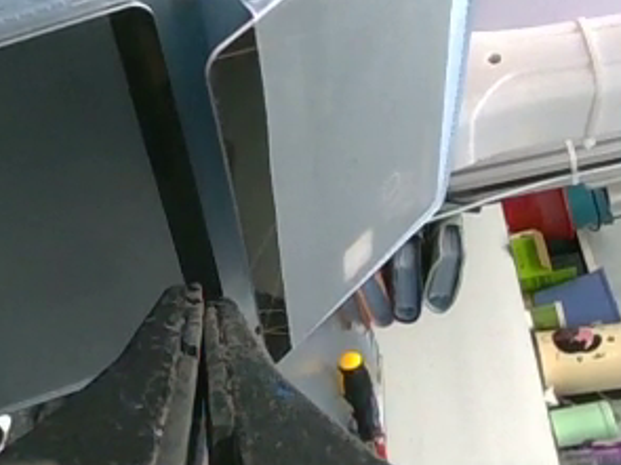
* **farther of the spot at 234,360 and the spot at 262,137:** The spot at 262,137.
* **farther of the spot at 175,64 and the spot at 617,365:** The spot at 617,365.
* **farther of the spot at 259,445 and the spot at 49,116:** The spot at 49,116.
